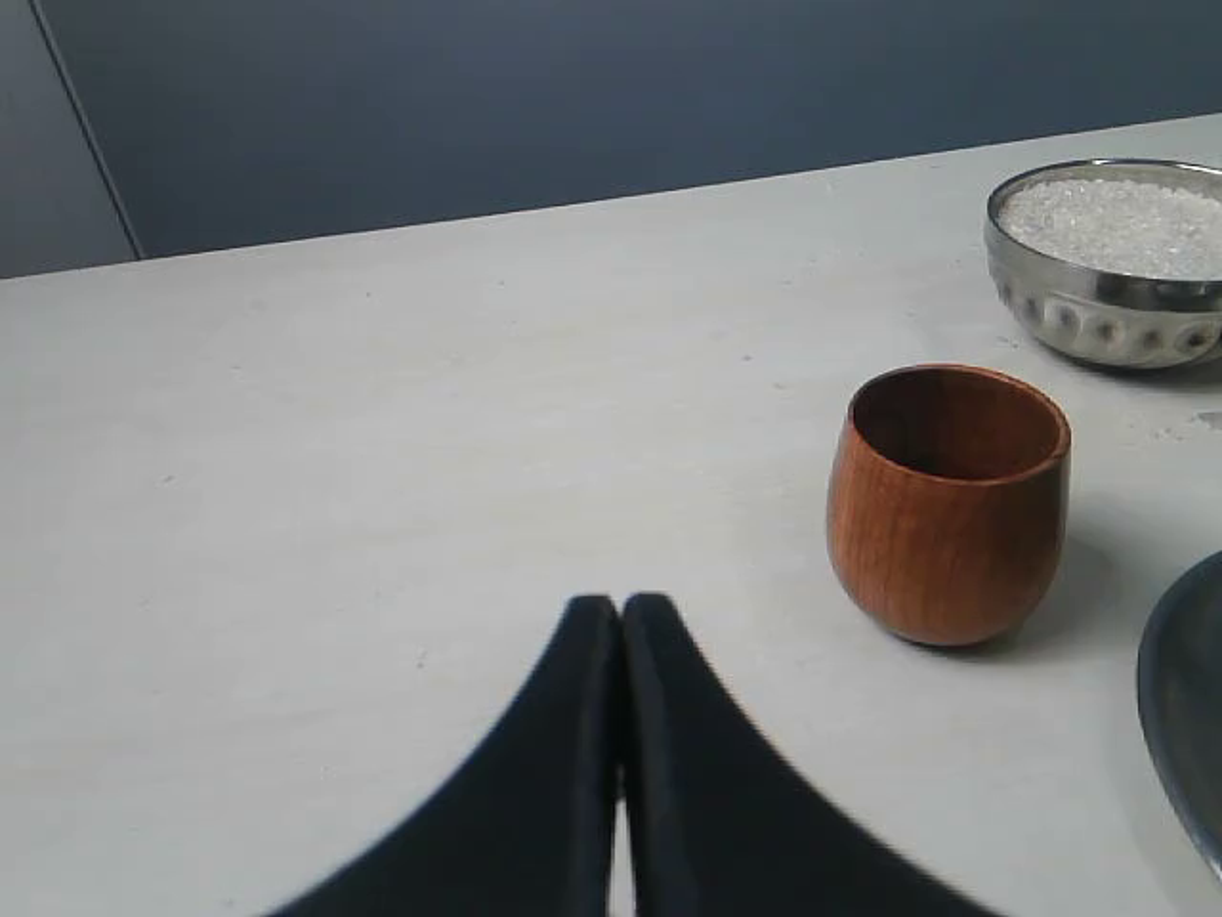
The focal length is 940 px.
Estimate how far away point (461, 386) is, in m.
0.489
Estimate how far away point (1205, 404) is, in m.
0.424
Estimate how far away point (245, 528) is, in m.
0.409
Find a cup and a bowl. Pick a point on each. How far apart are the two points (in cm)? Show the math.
Cup: pixel (948, 491), depth: about 27.6 cm
Bowl: pixel (1100, 316), depth: about 40.8 cm
Difference in the image plane: about 13.0 cm
Depth difference = 40.8 - 27.6 = 13.2 cm
Total distance = sqrt(difference in the image plane^2 + depth difference^2) = sqrt(13.0^2 + 13.2^2) = 18.5 cm
